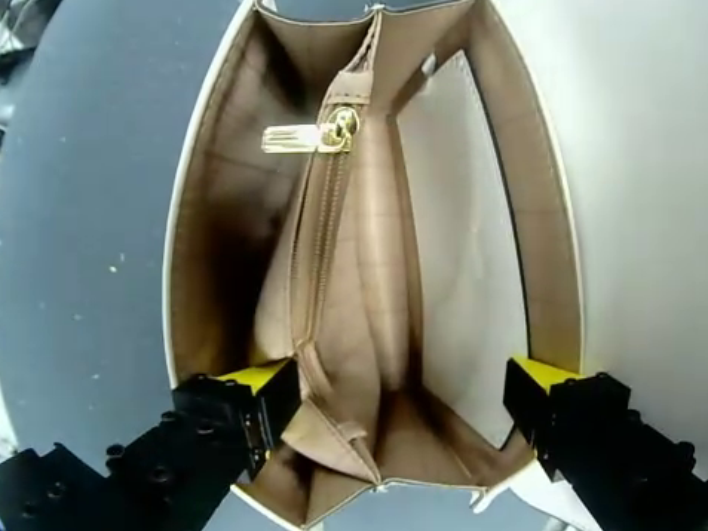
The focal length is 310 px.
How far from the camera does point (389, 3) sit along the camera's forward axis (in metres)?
0.180

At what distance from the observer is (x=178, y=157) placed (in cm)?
15.5

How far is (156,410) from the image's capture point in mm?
160

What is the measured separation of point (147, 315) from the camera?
0.156 metres

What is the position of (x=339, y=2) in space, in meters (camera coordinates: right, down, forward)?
(-0.020, -0.187, 0.168)

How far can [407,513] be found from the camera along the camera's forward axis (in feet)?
0.737

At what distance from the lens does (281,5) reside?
15.7cm

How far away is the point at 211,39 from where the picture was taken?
0.487 feet

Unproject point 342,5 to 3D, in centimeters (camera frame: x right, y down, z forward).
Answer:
(-1.7, -18.5, 16.9)

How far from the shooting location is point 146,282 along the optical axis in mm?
155

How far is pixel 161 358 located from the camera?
160 millimetres

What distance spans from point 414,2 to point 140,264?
0.890ft

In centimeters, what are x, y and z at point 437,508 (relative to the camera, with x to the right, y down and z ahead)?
(6.9, 24.2, 23.5)
